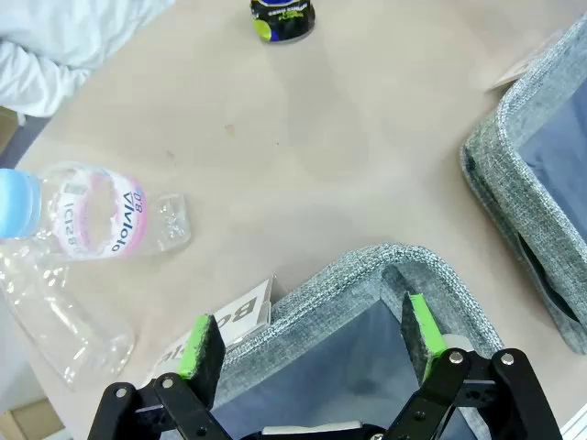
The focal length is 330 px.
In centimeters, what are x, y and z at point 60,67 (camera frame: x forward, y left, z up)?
(38.2, 36.5, 24.6)

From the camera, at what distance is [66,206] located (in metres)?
0.137

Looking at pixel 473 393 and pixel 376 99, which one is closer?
pixel 473 393

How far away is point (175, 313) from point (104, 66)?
0.283 m

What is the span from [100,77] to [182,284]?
0.251 meters

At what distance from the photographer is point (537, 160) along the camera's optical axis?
0.718ft

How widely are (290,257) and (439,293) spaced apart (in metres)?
0.117

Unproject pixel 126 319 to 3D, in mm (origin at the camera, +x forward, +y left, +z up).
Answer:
(268, 154, -86)

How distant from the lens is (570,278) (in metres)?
0.149

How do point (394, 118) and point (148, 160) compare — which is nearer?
point (394, 118)

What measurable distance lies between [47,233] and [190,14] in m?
0.279

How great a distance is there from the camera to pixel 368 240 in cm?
24.4

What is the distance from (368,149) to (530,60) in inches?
7.66

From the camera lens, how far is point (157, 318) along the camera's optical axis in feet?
0.866

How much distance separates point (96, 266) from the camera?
0.278 m

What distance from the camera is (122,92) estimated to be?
29.3 centimetres

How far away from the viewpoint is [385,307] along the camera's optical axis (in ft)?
0.760

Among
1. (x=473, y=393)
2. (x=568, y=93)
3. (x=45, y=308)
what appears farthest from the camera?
(x=45, y=308)

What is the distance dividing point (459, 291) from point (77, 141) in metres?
0.370

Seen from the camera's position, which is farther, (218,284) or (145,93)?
(145,93)

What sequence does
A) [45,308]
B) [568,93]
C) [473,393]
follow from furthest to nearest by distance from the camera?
[45,308] → [568,93] → [473,393]

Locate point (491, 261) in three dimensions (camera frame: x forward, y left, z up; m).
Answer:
(0.227, -0.152, -0.028)

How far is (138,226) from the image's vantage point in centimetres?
18.4
